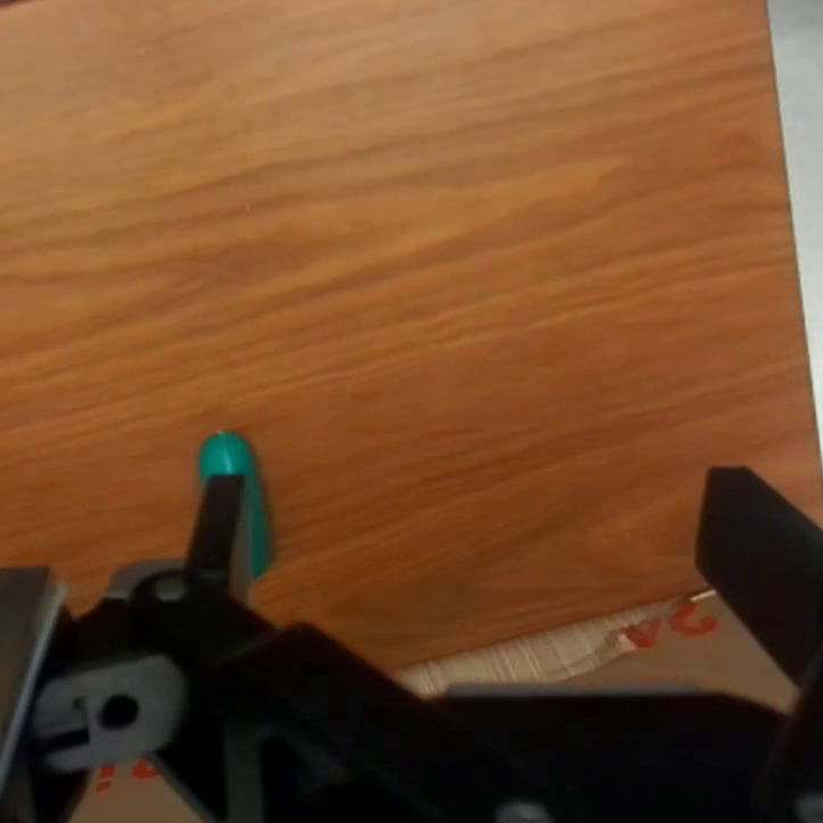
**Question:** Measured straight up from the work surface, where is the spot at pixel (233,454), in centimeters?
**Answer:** 1.9

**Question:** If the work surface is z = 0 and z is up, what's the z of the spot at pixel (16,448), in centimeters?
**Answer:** 0.0

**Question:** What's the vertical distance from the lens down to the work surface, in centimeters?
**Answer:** 38.0

